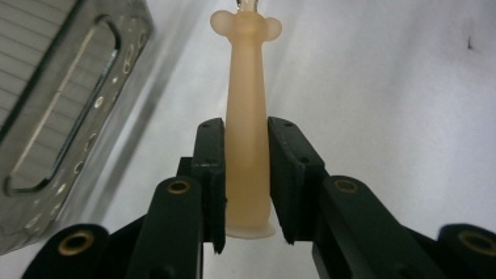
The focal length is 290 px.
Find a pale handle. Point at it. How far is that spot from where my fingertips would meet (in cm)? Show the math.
Where the fingertips would meet: at (245, 140), depth ~ 11.4 cm
Pale handle: at (249, 29), depth ~ 8.5 cm
Ahead = object depth - fingertip depth = 8.5 - 11.4 = -2.9 cm
Right of the fingertips ~ -0.1 cm
Down from the fingertips ~ -3.5 cm
Total distance = sqrt(ahead**2 + right**2 + down**2) = sqrt((-2.9)**2 + (-0.1)**2 + (-3.5)**2) = 4.5 cm
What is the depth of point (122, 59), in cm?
15.9
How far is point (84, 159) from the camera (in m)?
0.164
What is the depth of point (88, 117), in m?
0.147
